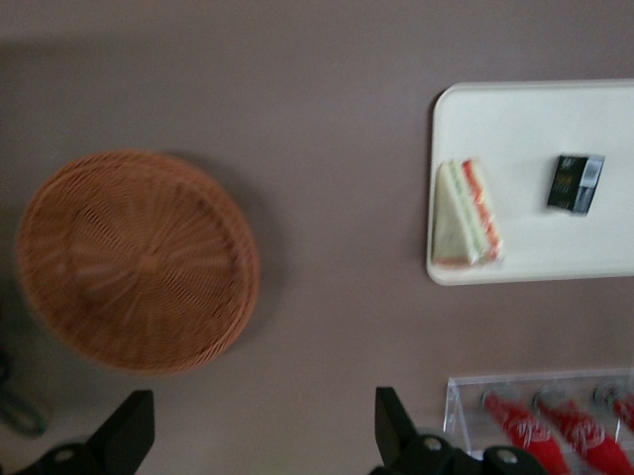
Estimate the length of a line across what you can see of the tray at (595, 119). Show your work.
True span ≈ 27.5 cm
Edge pixels: (529, 82), (529, 280)
Span in pixels = 280 - 82 = 198 px
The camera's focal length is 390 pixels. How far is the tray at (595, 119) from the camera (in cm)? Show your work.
Distance = focal length × true span / span in pixels = 390 × 27.5 / 198 = 54.2 cm
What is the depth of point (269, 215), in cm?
52.5
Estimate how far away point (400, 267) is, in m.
0.553
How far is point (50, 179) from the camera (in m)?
0.447
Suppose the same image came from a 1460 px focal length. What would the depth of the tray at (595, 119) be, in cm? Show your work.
Distance = focal length × true span / span in pixels = 1460 × 27.5 / 198 = 202.8 cm
